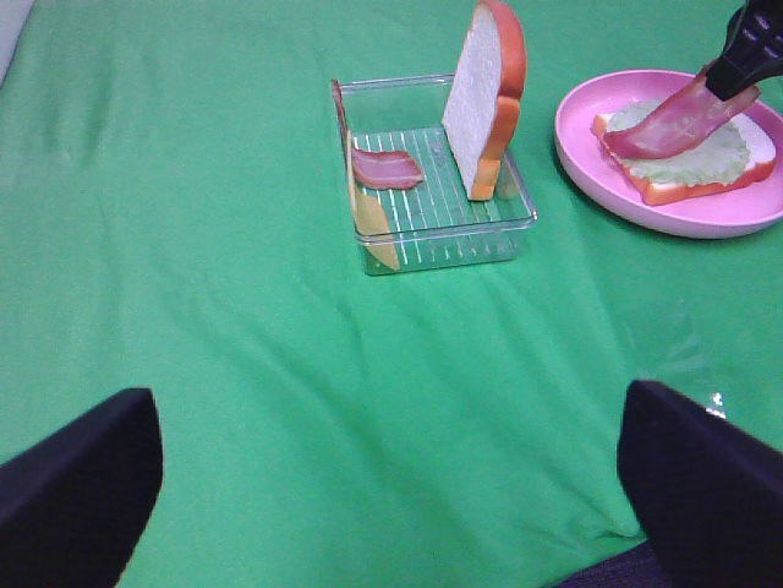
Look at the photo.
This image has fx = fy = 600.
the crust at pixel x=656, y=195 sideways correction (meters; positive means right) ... 0.22
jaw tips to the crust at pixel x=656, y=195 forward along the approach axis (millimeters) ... 379
